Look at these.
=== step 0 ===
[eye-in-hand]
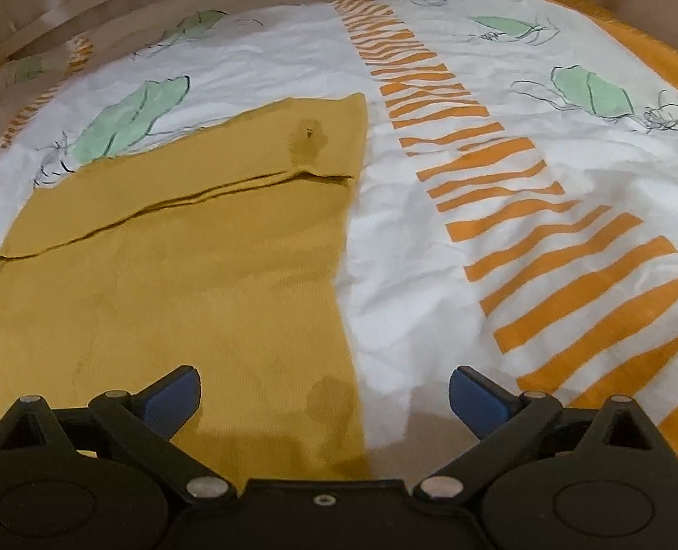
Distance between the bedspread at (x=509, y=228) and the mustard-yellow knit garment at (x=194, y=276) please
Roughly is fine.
Approximately 200 millimetres.

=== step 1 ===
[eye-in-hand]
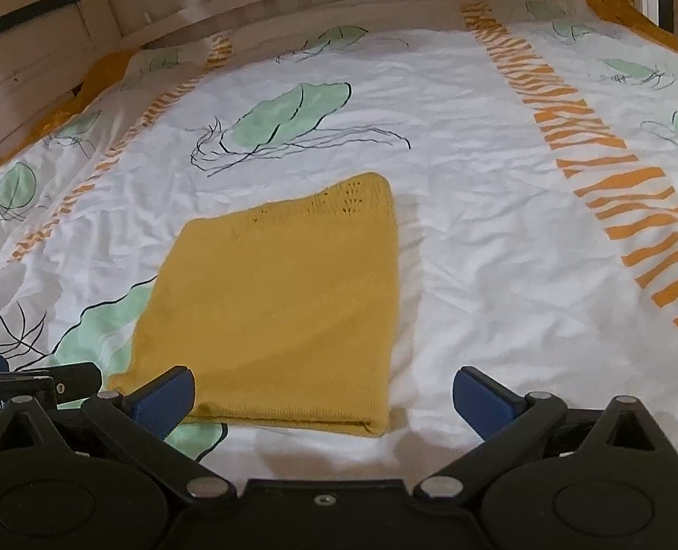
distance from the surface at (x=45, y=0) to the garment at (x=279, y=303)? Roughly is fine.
roughly 1462 millimetres

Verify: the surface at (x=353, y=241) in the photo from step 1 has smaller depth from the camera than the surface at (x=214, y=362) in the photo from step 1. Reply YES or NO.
NO

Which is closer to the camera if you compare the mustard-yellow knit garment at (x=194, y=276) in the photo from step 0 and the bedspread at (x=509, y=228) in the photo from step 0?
The bedspread is nearer.

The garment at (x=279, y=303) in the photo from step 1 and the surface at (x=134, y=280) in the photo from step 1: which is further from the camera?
The surface at (x=134, y=280) in the photo from step 1 sits farther back.

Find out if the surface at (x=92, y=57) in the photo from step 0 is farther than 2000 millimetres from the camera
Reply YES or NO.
NO

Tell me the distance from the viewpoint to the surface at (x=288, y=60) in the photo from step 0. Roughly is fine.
The surface at (x=288, y=60) in the photo from step 0 sits about 515 millimetres away.

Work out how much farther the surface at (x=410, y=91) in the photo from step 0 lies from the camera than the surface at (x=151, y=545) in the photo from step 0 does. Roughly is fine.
Looks like 352 millimetres.

